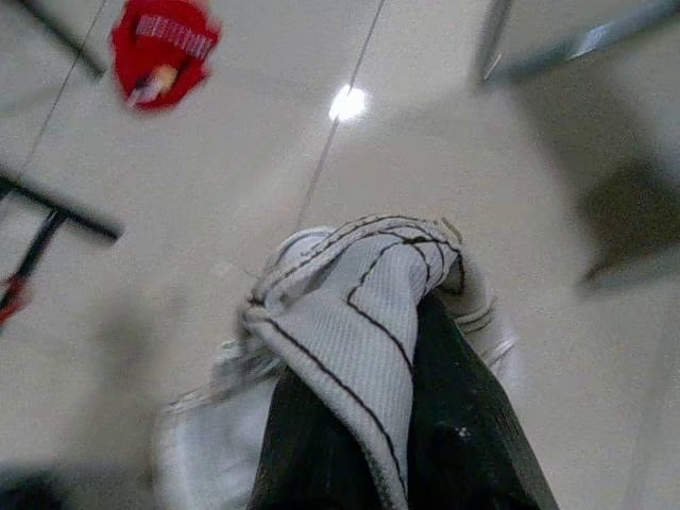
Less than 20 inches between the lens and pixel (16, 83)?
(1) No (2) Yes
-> (1)
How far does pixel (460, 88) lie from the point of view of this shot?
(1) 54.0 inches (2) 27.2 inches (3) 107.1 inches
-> (2)
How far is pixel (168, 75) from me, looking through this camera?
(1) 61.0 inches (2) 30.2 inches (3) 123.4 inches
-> (2)
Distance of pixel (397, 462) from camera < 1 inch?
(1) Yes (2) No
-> (2)
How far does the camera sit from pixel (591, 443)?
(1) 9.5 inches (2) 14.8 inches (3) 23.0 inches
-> (3)
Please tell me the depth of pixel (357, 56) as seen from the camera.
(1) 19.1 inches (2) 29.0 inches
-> (2)
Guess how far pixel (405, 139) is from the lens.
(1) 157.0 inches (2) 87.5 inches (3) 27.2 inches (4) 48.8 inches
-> (3)
